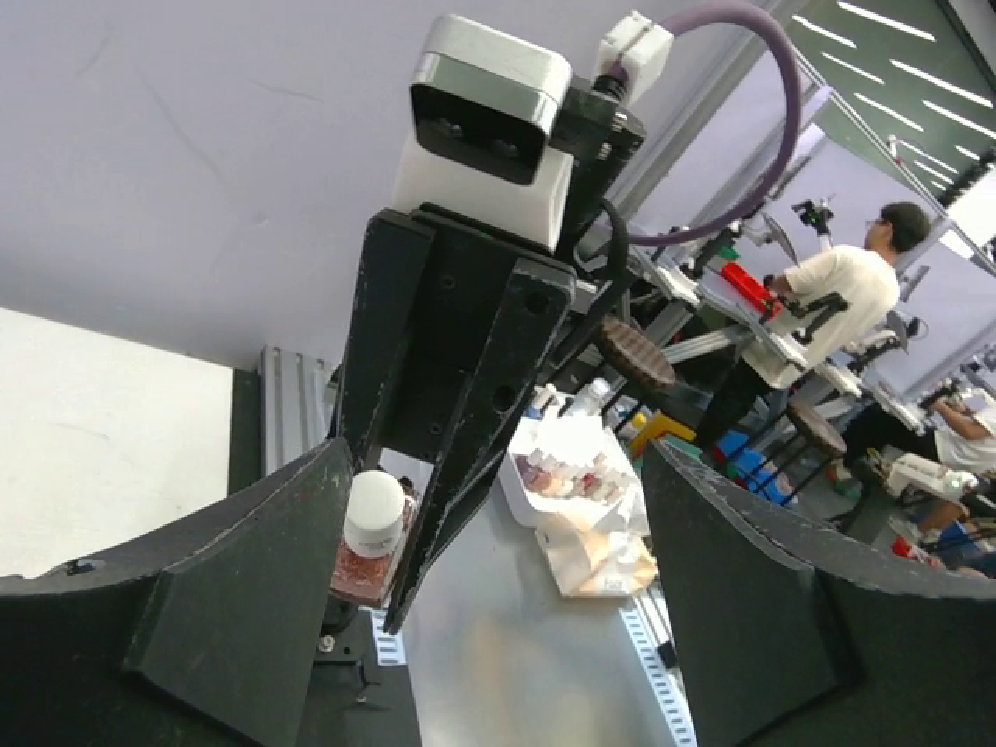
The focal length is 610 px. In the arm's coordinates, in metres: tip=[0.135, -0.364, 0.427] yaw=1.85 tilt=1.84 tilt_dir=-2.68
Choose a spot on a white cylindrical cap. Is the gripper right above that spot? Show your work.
White cylindrical cap: pixel (375, 509)
Going straight down, the gripper lands at: (390, 577)
Error right in the picture ≈ -0.017 m
Error up in the picture ≈ -0.004 m
Picture right, in the arm's axes = (cos(yaw), sin(yaw)) = (cos(1.85), sin(1.85)) = (-0.276, 0.961)
Picture up, in the arm's axes = (-sin(yaw), cos(yaw)) = (-0.961, -0.276)
Move = error right · picture right + error up · picture up = -0.017 · (-0.276, 0.961) + (-0.004) · (-0.961, -0.276) = (0.009, -0.015) m
New position = tip + move = (0.135, -0.364) + (0.009, -0.015) = (0.144, -0.379) m
Distance to move = √(0.009² + (-0.015)²) = 0.017 m
Lined up (within 0.02 m)? 0.017 < 0.02, so yes
